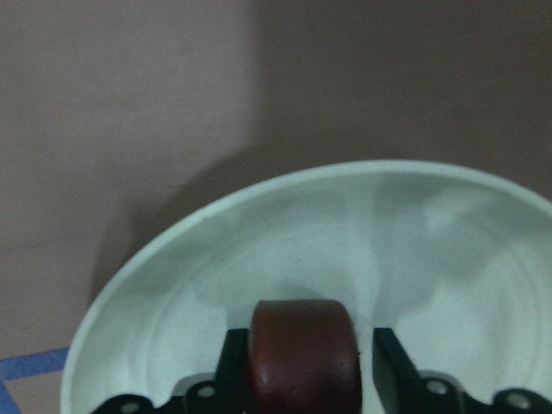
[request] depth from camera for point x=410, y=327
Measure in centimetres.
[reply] 15.9 cm
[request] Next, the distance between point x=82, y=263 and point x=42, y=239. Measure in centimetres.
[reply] 1.5 cm
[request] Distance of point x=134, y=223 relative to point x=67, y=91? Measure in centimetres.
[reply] 4.5 cm
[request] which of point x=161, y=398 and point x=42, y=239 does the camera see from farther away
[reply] point x=161, y=398
